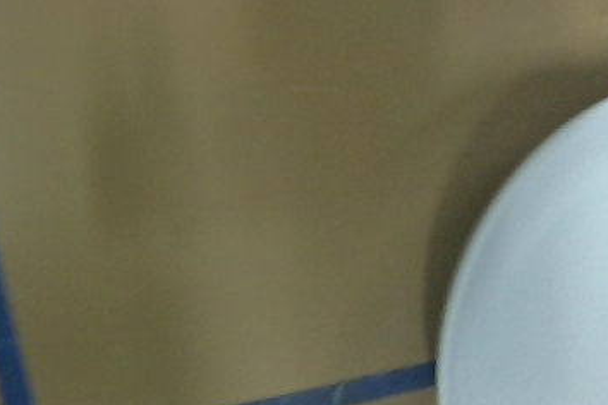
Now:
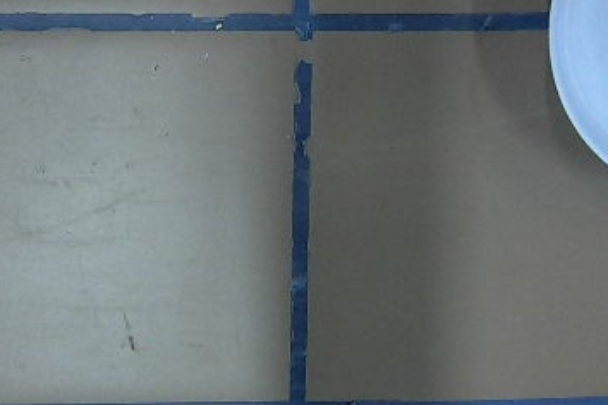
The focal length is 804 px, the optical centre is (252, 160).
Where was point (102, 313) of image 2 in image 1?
out of view
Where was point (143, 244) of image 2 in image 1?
out of view
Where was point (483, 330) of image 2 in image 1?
out of view
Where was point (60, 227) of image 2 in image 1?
out of view
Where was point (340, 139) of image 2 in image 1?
out of view
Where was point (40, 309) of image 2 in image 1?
out of view
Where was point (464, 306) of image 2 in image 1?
out of view
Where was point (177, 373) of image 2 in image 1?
out of view
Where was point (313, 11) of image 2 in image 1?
out of view
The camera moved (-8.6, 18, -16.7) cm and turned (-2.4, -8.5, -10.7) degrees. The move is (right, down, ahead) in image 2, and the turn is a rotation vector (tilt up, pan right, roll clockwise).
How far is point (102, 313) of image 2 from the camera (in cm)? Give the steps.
Match in image 1: out of view, so can't triangulate
Estimated depth: about 50.6 cm
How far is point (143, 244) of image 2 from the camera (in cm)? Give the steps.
Match in image 1: out of view, so can't triangulate
Estimated depth: about 49.6 cm
